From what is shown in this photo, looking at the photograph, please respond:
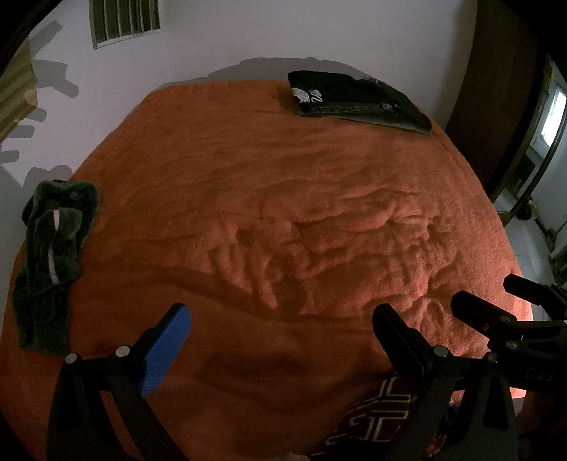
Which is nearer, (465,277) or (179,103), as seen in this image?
(465,277)

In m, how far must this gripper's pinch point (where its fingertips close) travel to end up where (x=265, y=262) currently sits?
0.204

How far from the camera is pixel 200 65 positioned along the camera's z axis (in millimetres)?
897

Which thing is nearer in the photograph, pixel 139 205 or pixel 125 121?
pixel 139 205

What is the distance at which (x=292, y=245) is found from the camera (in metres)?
0.351

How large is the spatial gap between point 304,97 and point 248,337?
669 mm

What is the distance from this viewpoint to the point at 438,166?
1.649ft

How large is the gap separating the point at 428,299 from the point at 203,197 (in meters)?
0.451

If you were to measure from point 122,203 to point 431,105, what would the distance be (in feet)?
5.290

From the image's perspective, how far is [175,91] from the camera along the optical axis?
0.791m

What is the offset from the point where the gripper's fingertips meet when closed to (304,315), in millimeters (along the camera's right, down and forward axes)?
(32, 69, 157)

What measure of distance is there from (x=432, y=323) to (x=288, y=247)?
0.901 ft

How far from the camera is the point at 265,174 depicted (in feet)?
1.456

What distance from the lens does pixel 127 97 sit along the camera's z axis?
2.200 ft

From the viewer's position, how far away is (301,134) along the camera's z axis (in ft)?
1.793

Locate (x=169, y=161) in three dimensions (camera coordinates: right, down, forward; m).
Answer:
(-0.285, -0.201, 0.479)

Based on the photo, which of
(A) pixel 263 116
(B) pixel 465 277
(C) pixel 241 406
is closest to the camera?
(C) pixel 241 406

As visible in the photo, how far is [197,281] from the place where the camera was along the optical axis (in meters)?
0.307

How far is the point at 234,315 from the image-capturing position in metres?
0.283

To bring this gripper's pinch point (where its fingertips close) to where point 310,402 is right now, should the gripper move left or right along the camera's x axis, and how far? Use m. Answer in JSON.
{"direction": "right", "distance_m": 0.037}

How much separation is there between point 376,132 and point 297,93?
11.08 inches

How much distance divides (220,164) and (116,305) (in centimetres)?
36.4

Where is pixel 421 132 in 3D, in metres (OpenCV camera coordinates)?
(0.512, -0.391, 0.604)

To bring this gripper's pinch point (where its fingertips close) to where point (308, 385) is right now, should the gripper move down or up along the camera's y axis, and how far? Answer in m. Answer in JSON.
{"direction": "down", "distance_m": 0.148}

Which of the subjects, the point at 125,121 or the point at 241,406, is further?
the point at 125,121

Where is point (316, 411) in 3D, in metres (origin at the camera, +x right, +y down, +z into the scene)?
(0.044, 0.213, 0.208)

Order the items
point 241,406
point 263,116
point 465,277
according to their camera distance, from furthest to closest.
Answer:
point 263,116 > point 465,277 > point 241,406
